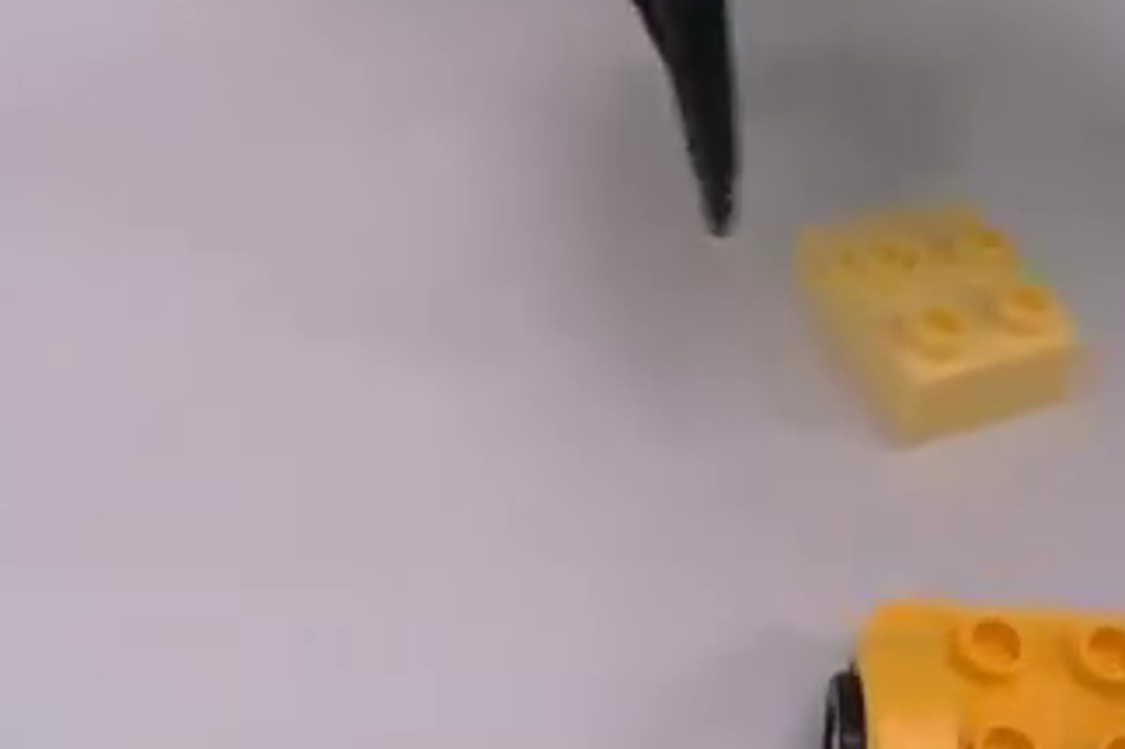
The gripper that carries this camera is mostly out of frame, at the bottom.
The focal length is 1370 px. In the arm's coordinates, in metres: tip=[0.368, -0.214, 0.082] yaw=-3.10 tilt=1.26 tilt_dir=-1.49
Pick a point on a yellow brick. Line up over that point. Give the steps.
Yellow brick: at (956, 343)
Spot straight below the gripper: below the picture
Error right in the picture ≈ 0.066 m
Error up in the picture ≈ 0.111 m
Picture right, in the arm's axes = (cos(yaw), sin(yaw)) = (cos(-3.10), sin(-3.10)) = (-0.999, -0.042)
Picture up, in the arm's axes = (-sin(yaw), cos(yaw)) = (0.042, -0.999)
Move = error right × picture right + error up × picture up = 0.066 × (-0.999, -0.042) + 0.111 × (0.042, -0.999) = (-0.061, -0.114) m
Goal = tip + move = (0.368, -0.214) + (-0.061, -0.114) = (0.307, -0.328) m
Distance to move = √((-0.061)² + (-0.114)²) = 0.129 m
Lined up before moving (within 0.02 m)? 0.129 ≥ 0.02, so no
